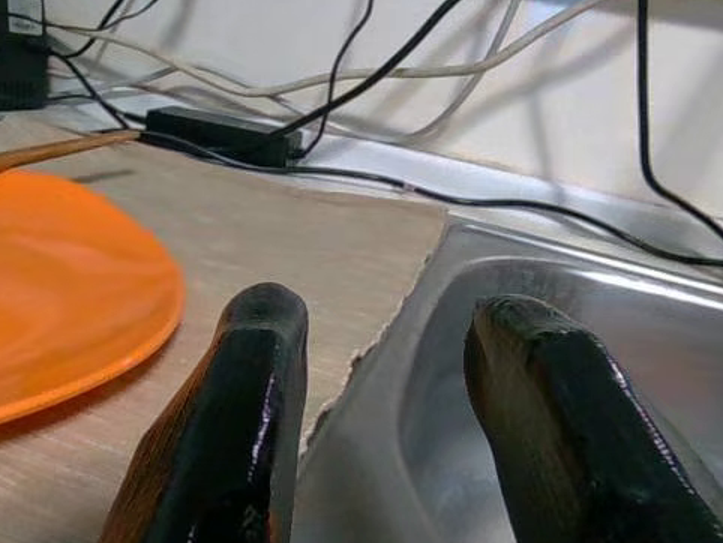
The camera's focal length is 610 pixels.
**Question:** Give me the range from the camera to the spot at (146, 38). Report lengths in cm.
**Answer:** 59.3

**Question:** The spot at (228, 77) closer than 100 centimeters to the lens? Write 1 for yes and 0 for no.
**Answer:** 1

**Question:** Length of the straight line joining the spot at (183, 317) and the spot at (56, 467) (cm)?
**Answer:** 9.2

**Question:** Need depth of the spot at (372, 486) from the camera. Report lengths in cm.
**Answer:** 16.7

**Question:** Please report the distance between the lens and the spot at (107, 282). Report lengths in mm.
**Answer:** 229

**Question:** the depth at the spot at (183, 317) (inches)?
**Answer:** 9.1

